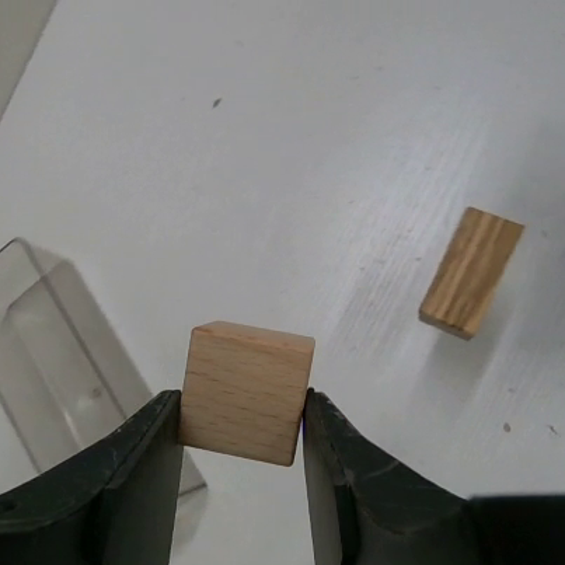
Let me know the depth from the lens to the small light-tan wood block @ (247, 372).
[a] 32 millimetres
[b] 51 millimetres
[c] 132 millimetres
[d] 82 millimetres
c
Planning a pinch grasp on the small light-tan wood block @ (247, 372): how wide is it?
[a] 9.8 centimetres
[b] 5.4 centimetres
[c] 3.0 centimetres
c
